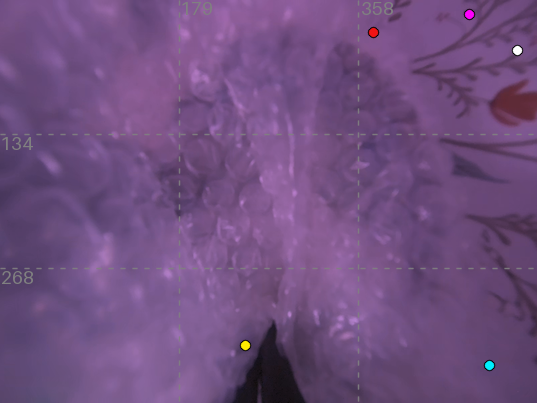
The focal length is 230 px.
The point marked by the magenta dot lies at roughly 7.6 centimetres from the camera.
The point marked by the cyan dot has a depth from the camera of 6.7 centimetres.
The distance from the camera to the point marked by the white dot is 6.9 centimetres.
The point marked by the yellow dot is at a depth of 8.1 centimetres.
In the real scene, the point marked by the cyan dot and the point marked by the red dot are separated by 11.2 centimetres, point to point.
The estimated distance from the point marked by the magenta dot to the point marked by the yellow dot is 12.9 centimetres.
